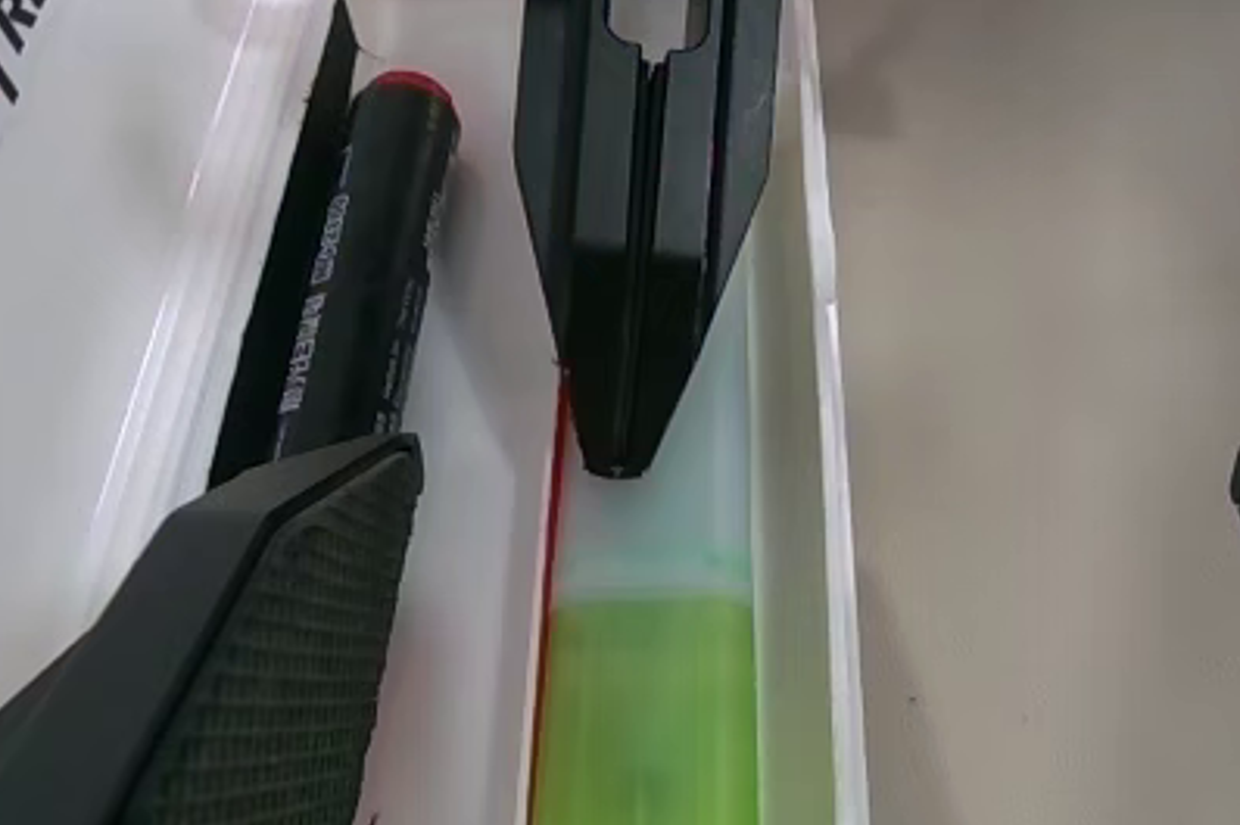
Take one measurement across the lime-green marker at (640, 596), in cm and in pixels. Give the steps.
Physical size ~ 2.2 cm
Endpoints: (553, 596), (752, 596)
Size in pixels = 752 - 553 = 199 px
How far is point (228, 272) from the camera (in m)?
0.163
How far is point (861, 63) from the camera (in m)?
0.197
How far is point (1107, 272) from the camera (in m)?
0.170
